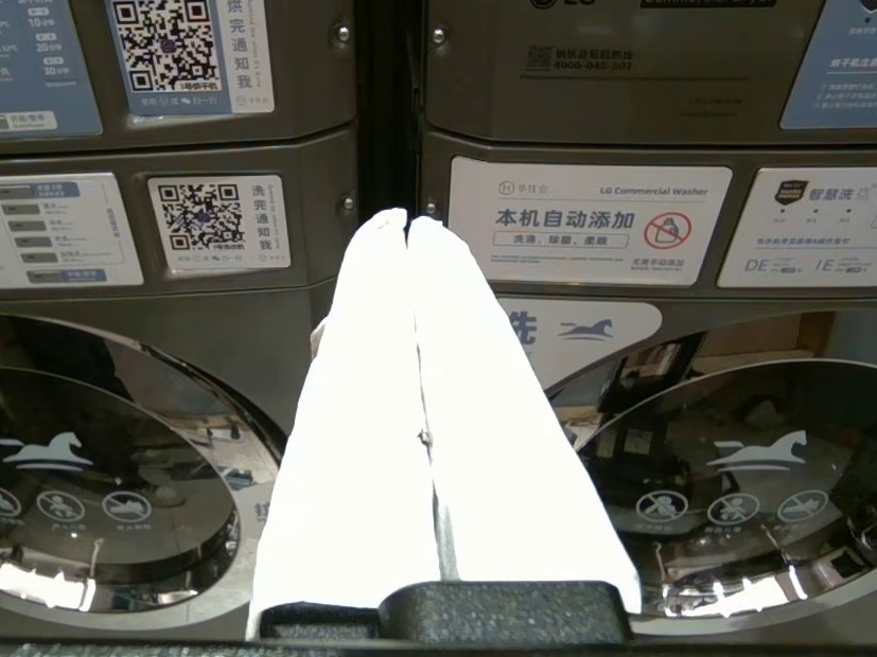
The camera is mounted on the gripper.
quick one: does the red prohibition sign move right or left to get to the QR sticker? left
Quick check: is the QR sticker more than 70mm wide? Yes
